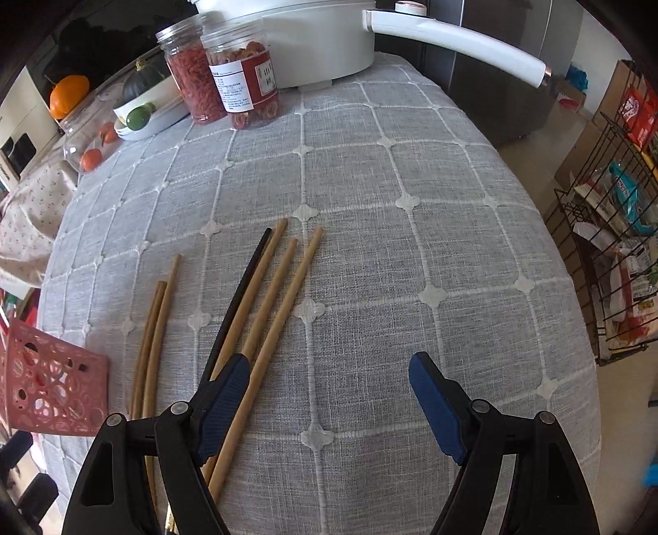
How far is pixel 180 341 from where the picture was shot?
0.460 feet

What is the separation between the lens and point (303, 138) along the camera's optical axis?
19.7 cm

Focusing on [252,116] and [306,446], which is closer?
[306,446]

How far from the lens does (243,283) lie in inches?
5.83

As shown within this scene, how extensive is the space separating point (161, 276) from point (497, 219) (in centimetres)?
25.3

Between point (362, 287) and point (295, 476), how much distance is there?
11.4 centimetres

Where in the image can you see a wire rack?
(617, 255)

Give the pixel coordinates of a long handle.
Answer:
(457,41)

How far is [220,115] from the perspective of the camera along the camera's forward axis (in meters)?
0.23

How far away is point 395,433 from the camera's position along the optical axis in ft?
0.37

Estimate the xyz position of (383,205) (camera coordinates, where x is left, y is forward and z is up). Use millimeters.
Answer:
(-36, 163, 57)

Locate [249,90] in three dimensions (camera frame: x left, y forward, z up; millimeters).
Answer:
(74, 170, 181)

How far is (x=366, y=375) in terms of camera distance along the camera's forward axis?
126mm

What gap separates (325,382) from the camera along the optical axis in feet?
0.41

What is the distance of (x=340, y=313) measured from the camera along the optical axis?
0.14 metres

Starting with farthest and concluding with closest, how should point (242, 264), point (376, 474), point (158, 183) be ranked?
point (158, 183), point (242, 264), point (376, 474)

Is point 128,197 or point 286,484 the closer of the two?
point 286,484

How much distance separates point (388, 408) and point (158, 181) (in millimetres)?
281

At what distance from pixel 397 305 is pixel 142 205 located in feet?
0.81

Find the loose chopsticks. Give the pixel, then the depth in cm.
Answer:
(286,306), 14.0 cm
